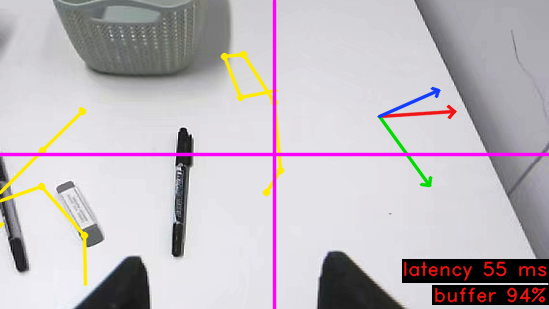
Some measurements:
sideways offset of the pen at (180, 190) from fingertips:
1.7 inches to the left
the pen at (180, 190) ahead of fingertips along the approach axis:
10.8 inches
